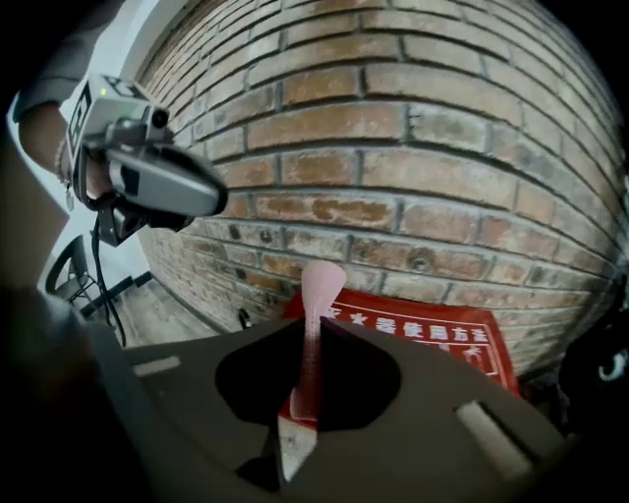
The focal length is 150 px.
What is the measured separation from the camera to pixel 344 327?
82 mm

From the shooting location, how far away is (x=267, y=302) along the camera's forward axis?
0.371 metres

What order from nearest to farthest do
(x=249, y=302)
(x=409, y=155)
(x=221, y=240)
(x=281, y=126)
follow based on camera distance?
(x=409, y=155)
(x=281, y=126)
(x=221, y=240)
(x=249, y=302)

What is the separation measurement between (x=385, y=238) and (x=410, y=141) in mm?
133

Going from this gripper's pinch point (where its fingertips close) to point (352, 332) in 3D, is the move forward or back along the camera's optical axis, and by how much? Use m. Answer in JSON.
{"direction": "back", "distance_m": 0.032}

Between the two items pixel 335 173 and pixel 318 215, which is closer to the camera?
pixel 335 173

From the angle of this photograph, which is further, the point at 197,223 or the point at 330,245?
the point at 197,223

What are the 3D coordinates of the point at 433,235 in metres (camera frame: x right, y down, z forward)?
(0.168, -0.016, 0.177)

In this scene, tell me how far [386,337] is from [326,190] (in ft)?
0.626

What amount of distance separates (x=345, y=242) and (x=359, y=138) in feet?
0.487

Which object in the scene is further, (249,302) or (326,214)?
(249,302)

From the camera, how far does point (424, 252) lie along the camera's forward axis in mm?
191

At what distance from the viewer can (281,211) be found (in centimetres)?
24.4

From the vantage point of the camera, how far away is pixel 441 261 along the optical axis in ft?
0.608

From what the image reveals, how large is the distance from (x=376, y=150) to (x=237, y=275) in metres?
0.410

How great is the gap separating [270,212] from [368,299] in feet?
0.718

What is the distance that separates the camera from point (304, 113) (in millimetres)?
167

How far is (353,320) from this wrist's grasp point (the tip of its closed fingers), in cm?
11.4

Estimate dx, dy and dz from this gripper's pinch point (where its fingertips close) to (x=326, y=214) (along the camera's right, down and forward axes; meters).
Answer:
(0.025, -0.102, 0.114)

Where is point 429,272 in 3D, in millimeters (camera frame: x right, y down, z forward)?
(182, 41, 199)

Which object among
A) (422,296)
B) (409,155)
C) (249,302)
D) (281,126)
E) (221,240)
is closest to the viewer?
(409,155)

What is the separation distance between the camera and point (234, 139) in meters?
0.215

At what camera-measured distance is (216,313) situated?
0.586 meters

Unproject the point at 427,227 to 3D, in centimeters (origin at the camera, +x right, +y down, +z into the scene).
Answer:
(15.5, -2.7, 17.7)

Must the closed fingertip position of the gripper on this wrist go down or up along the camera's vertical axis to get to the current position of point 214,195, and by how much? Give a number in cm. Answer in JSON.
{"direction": "up", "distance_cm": 8.9}

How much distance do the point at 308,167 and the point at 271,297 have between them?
0.996 feet

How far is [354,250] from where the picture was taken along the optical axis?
0.229 meters
